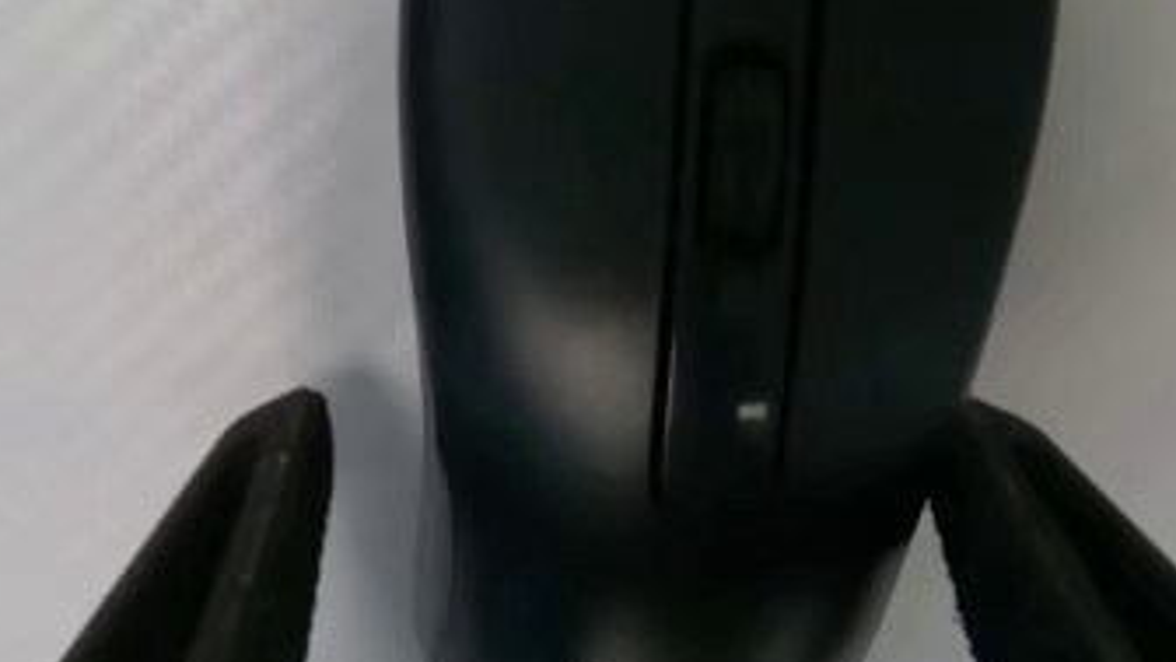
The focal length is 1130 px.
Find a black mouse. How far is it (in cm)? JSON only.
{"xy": [726, 33], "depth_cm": 9.3}
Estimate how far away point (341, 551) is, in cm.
14.8
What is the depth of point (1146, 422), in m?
0.143
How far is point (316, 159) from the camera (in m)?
0.124
